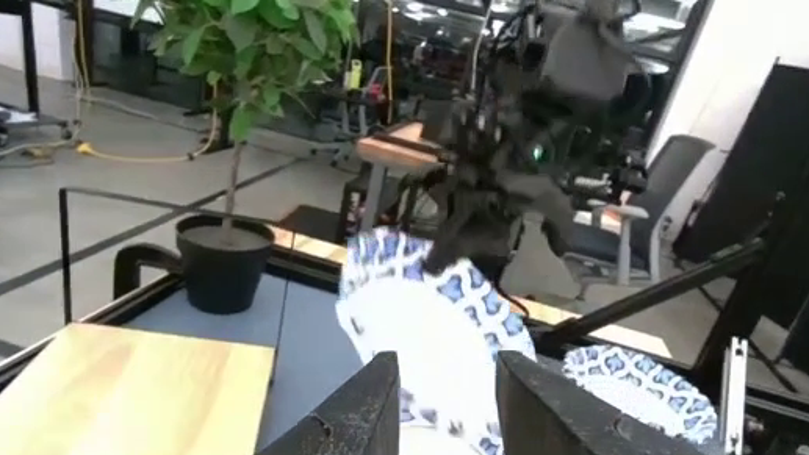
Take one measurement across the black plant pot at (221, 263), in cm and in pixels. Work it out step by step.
Actual span ≈ 10.2 cm
Edges: (182, 265), (265, 265)
Apparent span = 265 - 182 = 83 px
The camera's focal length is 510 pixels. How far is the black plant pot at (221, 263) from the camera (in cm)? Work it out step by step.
Depth = focal length · actual span / apparent span = 510 · 10.2 / 83 = 62.7 cm
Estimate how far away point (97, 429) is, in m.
0.382
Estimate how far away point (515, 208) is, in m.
0.411
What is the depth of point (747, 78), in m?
3.756
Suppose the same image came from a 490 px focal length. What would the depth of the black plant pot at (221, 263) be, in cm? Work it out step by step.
Depth = focal length · actual span / apparent span = 490 · 10.2 / 83 = 60.2 cm
